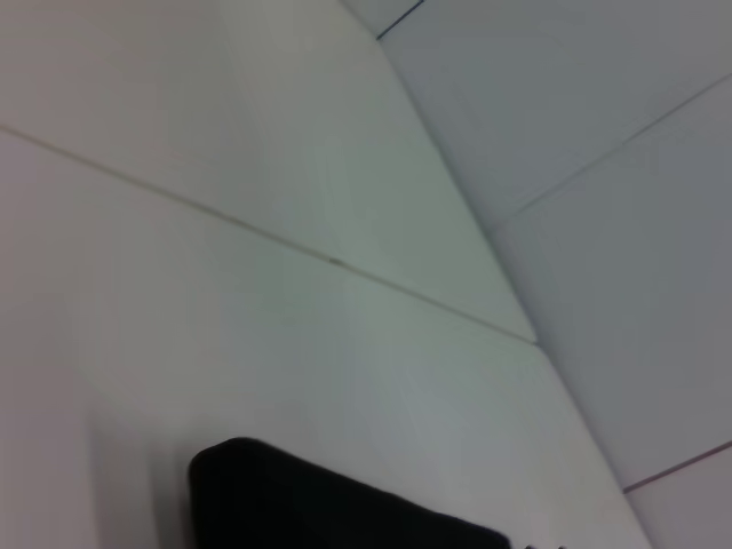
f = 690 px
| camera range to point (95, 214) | 31.8 cm. |
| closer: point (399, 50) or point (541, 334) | Point (541, 334). |
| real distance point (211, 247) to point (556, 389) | 52.8 cm. |
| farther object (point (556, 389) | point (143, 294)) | Point (556, 389). |
